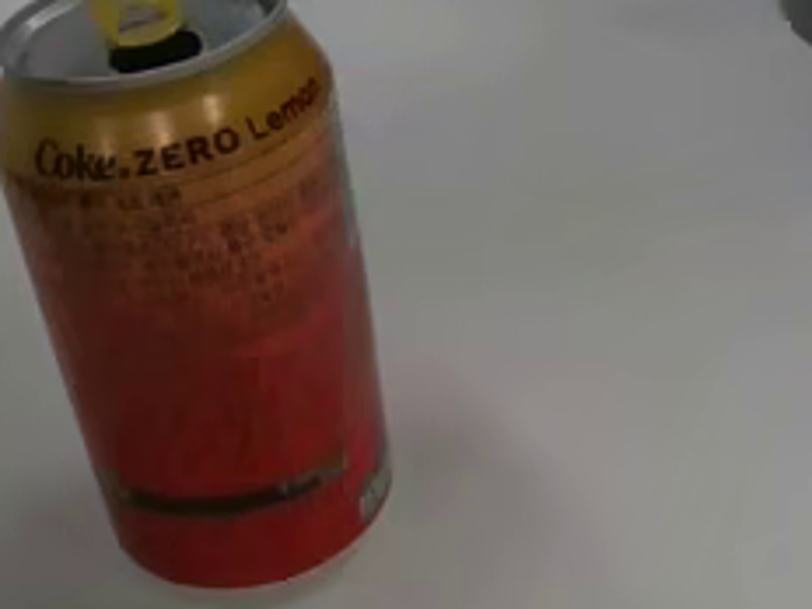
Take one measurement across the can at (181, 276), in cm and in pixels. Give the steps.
Actual size ≈ 6.2 cm
Edge pixels: (40, 300), (358, 247)
Apparent size = √((358 - 40)² + (300 - 247)²) = 322 px
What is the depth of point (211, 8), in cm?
25.1
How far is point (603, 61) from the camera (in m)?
0.48
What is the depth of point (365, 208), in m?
0.42
